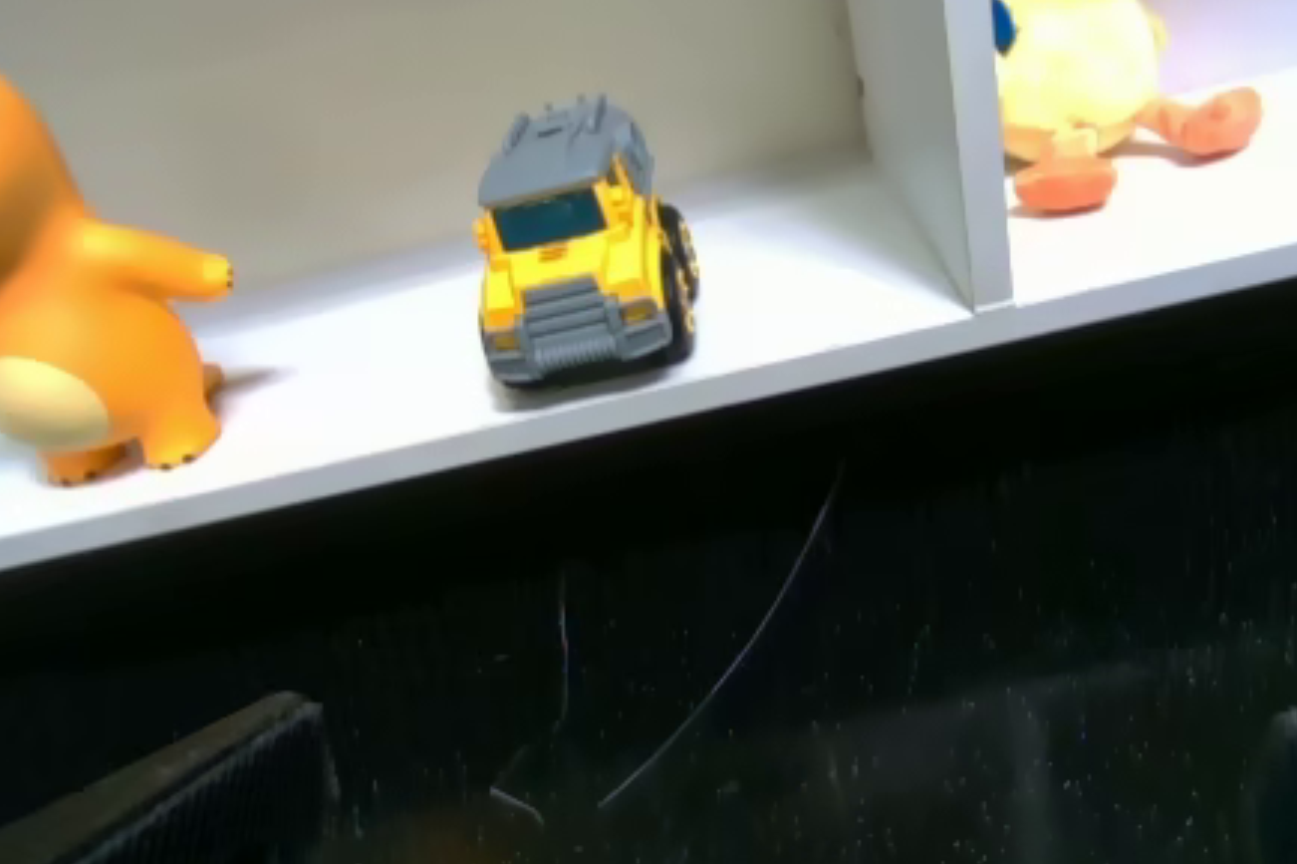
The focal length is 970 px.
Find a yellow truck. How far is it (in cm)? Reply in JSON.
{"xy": [581, 243], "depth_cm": 28.9}
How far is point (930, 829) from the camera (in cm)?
25.8
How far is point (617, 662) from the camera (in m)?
0.340
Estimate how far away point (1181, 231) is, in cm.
30.4
